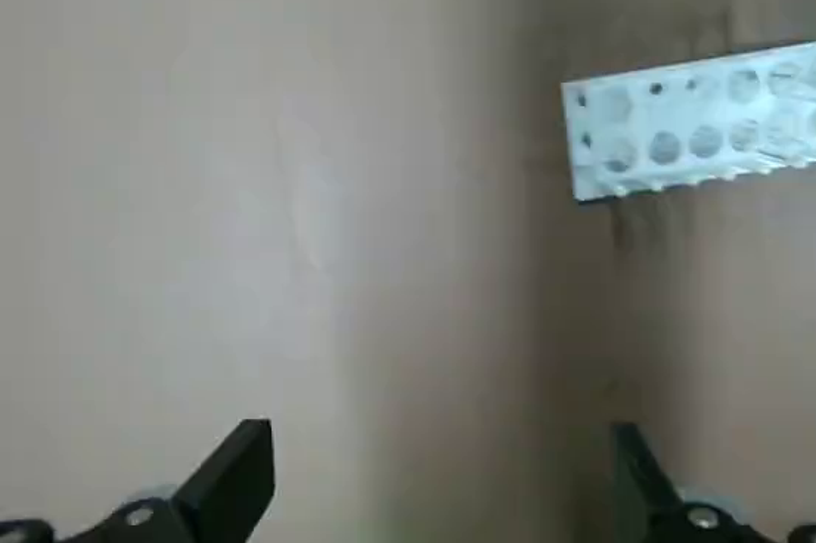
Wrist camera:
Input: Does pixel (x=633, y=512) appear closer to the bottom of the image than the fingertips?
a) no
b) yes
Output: b
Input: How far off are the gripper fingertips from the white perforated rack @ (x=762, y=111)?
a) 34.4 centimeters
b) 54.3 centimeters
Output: a
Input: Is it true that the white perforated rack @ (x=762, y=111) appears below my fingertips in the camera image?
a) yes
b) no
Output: b
